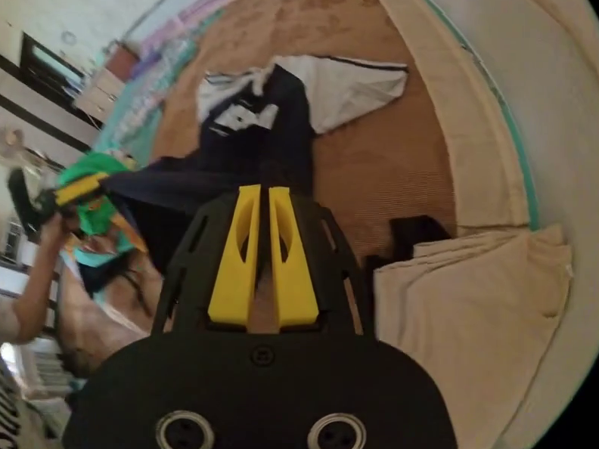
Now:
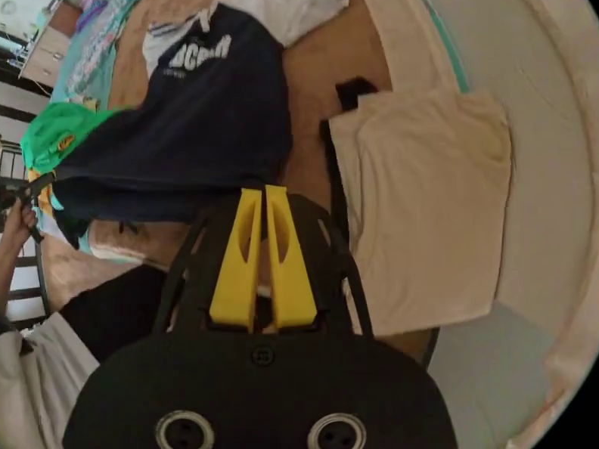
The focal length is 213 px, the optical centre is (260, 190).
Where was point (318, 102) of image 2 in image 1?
[365, 231]
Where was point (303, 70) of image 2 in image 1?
[352, 185]
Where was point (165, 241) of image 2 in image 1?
hidden
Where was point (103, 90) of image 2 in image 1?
[143, 151]
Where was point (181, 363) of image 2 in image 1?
on the gripper
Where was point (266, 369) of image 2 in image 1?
on the gripper
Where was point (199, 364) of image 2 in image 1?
on the gripper
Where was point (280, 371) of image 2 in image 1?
on the gripper
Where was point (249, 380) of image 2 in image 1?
on the gripper
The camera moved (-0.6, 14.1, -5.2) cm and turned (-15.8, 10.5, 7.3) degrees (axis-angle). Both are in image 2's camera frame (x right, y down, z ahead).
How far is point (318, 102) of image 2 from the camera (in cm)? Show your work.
In image 1: (365, 231)
Lens distortion: too large to triangulate
Estimated depth ≈ 42.6 cm
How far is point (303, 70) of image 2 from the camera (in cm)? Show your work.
In image 1: (352, 185)
Lens distortion: too large to triangulate
Estimated depth ≈ 44.3 cm
